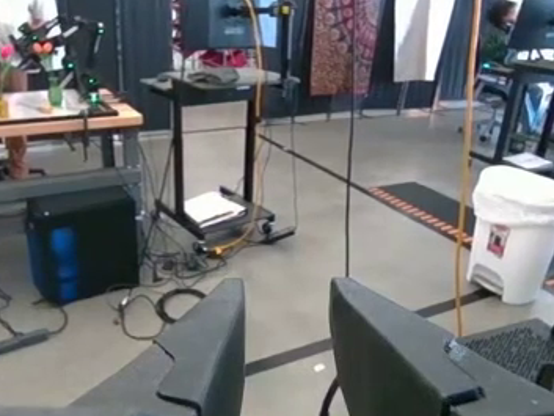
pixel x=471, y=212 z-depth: 349.6 centimetres.
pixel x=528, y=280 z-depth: 260.1 centimetres.
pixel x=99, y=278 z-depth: 240.9 centimetres.
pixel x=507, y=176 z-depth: 260.4 centimetres.
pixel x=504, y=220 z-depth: 252.8 centimetres.
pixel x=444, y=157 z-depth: 483.8 centimetres.
